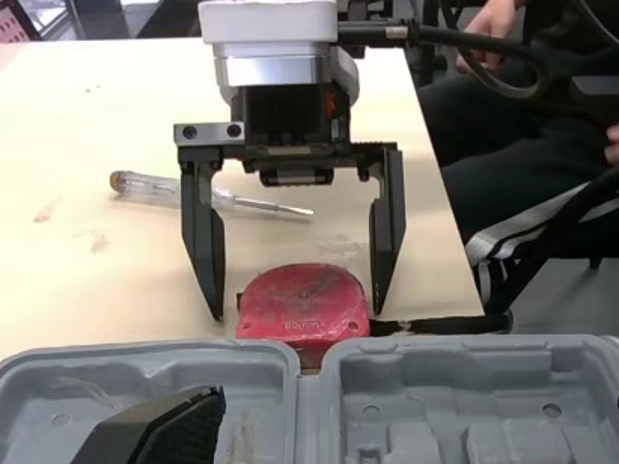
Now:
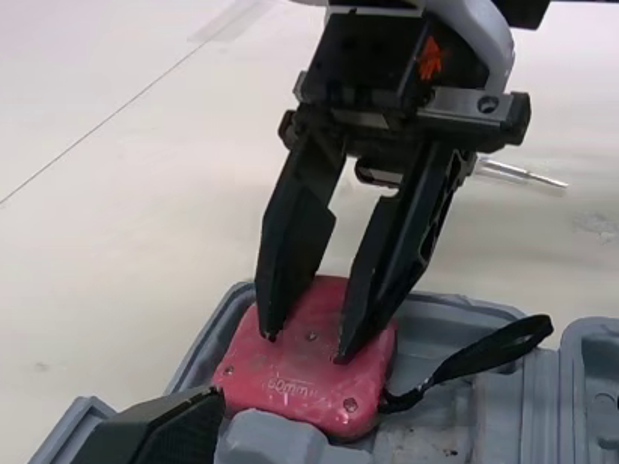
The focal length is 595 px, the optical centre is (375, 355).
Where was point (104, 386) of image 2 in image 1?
out of view
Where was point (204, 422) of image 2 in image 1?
on the gripper
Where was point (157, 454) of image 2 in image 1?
on the gripper
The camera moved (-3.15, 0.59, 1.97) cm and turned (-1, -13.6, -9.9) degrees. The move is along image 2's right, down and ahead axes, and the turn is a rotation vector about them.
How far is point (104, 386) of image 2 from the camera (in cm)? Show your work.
In image 1: out of view, so can't triangulate
Depth by eye ~ 23.1 cm
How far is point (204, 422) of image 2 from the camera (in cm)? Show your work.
In image 1: it moves with the camera, so can't triangulate
Depth by eye ~ 9.2 cm
